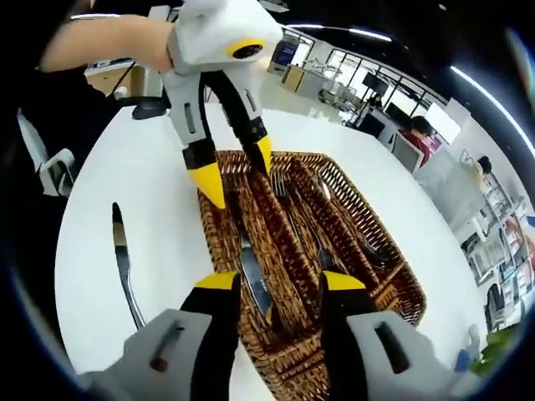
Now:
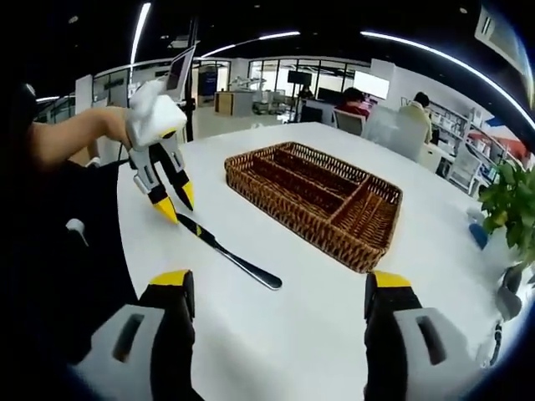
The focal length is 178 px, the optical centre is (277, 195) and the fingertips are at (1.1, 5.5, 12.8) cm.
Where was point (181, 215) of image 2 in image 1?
[115, 204]
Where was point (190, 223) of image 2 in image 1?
[116, 220]
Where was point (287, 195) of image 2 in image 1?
[263, 250]
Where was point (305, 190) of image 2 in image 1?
[291, 260]
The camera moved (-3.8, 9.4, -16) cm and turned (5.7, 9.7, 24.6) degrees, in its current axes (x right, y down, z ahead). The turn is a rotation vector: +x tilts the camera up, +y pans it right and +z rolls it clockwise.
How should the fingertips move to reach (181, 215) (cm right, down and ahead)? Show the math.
In image 1: (115, 204)
Lens distortion: too large to triangulate
Depth ≈ 28.7 cm
Right of the camera ≈ -17.3 cm
Down from the camera ≈ 3.8 cm
Offset = (right, down, depth) - fingertips = (-17.3, 3.8, 28.7) - (1.1, 5.5, 12.8) = (-18.4, -1.7, 15.9) cm
Between the fingers? no
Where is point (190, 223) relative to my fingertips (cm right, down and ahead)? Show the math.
In image 1: (116, 220)
Lens distortion: too large to triangulate
Depth ≈ 27.4 cm
Right of the camera ≈ -14.9 cm
Down from the camera ≈ 4.8 cm
Offset = (right, down, depth) - fingertips = (-14.9, 4.8, 27.4) - (1.1, 5.5, 12.8) = (-16.0, -0.7, 14.6) cm
Between the fingers? no
